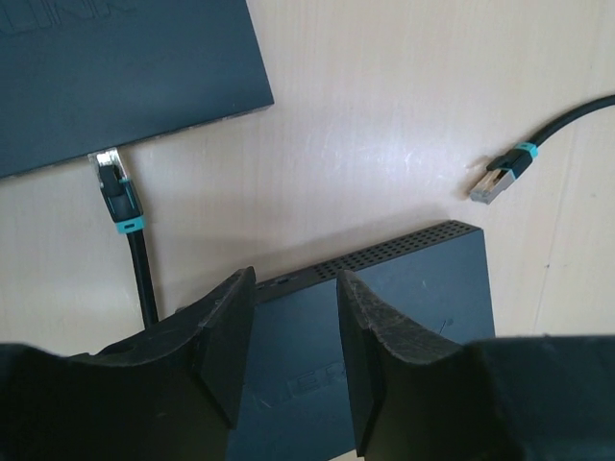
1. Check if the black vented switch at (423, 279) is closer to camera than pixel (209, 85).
Nope.
